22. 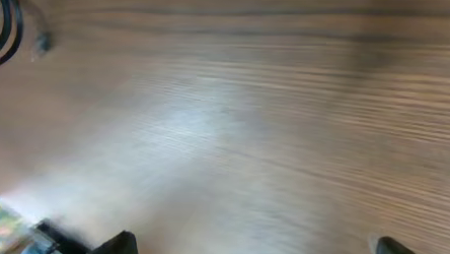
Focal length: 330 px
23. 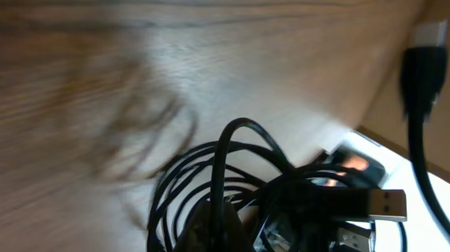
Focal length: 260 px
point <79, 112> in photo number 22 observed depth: 31.0 centimetres
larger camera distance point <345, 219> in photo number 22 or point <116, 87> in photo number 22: point <116, 87> in photo number 22
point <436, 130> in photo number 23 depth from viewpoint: 67.4 centimetres
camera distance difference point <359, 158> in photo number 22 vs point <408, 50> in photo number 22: 3.3 centimetres
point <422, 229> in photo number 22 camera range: 13.6 centimetres
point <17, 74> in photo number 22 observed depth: 36.6 centimetres
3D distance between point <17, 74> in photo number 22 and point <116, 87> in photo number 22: 18.3 centimetres
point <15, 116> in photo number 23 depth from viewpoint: 9.2 centimetres
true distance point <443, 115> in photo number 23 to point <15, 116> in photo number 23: 84.3 centimetres
